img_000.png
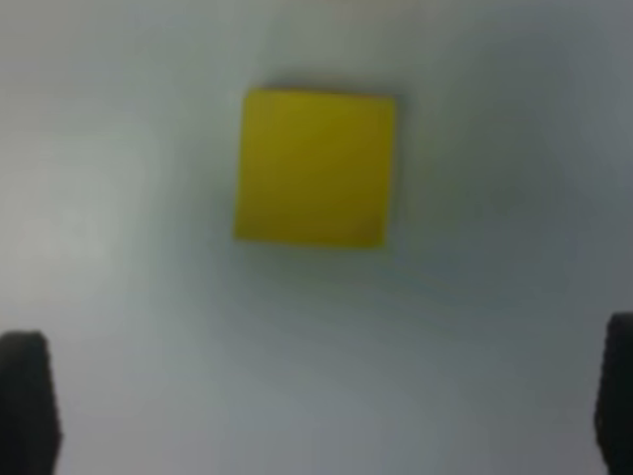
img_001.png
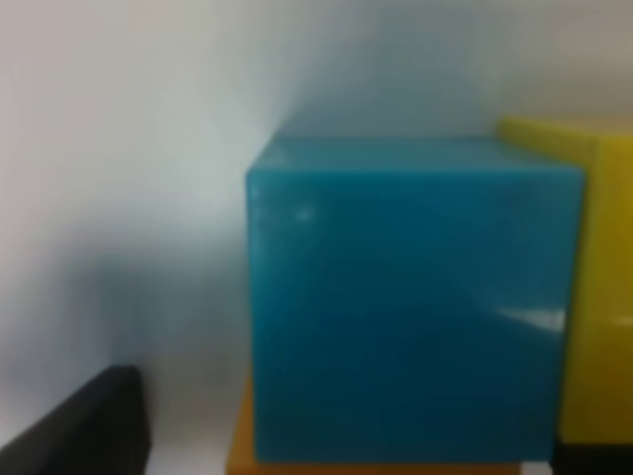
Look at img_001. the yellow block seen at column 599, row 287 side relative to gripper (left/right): right
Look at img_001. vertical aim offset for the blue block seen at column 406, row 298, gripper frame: up 4.1 cm
